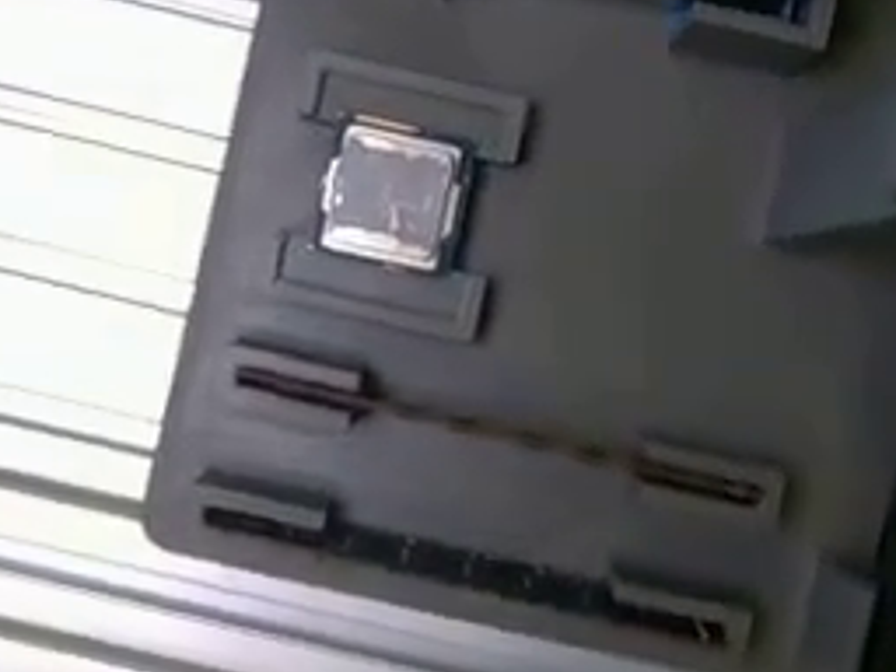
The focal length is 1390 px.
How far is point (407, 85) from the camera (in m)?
0.354
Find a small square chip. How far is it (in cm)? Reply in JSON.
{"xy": [393, 197], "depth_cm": 35.2}
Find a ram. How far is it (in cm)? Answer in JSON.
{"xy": [481, 568], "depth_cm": 36.3}
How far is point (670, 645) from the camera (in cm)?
34.9
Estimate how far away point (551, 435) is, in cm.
36.4
